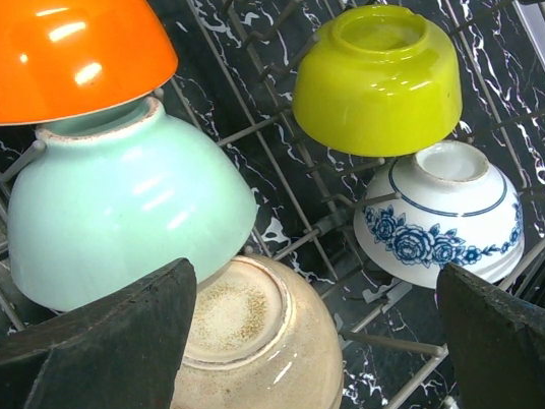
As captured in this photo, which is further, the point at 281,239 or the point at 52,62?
the point at 281,239

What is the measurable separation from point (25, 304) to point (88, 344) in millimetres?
225

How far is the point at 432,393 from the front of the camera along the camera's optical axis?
1.335ft

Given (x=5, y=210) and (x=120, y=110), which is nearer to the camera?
(x=120, y=110)

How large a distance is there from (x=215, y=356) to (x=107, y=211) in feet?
0.241

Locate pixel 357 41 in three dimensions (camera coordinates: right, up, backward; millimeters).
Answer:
(50, 96, -256)

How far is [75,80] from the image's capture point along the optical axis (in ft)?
0.626

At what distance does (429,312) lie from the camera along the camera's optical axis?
1.382ft

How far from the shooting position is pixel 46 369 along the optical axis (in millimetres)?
72

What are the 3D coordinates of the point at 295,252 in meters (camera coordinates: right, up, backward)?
(0.020, -0.040, -0.364)

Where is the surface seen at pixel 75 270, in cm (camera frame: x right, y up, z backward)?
(-7.9, -2.7, -18.7)

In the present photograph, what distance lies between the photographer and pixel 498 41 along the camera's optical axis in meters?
0.544

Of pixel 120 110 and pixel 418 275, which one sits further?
pixel 418 275

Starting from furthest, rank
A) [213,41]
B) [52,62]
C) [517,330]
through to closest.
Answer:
[213,41] > [52,62] > [517,330]

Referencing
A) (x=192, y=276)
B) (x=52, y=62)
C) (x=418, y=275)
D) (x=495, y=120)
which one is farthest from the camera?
(x=495, y=120)

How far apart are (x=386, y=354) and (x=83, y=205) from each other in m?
0.305

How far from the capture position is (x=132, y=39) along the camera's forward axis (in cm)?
20.7

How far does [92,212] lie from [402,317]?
0.311 meters

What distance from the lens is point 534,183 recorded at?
53.6cm

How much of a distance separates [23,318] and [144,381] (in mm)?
205

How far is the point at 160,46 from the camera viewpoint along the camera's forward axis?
0.222 meters

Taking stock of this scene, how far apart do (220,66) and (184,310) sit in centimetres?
26.2

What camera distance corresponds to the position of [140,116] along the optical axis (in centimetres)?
19.9
